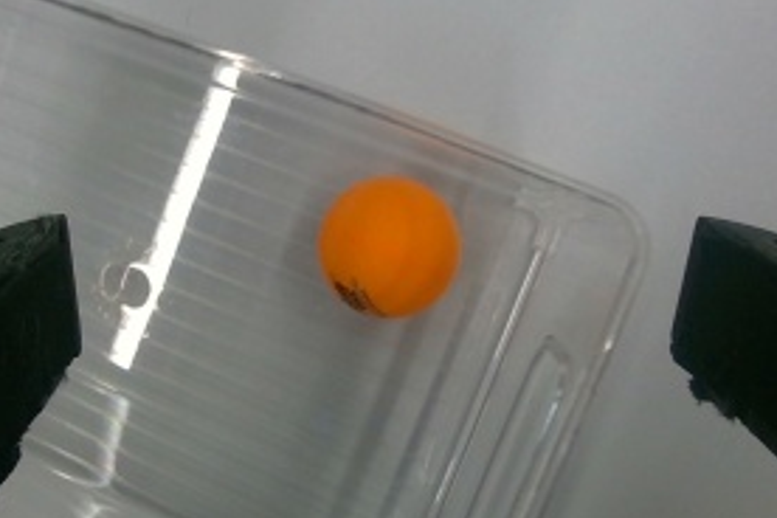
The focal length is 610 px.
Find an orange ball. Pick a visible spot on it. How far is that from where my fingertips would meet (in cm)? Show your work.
Where the fingertips would meet: at (373, 238), depth ≈ 11.4 cm
Orange ball: at (389, 243), depth ≈ 16.7 cm
Forward = object depth - fingertip depth = 16.7 - 11.4 = 5.3 cm
Right of the fingertips ≈ 0.9 cm
Down from the fingertips ≈ 0.5 cm
Distance = sqrt(forward^2 + right^2 + down^2) = sqrt(5.3^2 + 0.9^2 + 0.5^2) = 5.4 cm
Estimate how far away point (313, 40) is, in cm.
20.9
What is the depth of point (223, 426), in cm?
21.7
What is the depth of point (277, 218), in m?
0.211
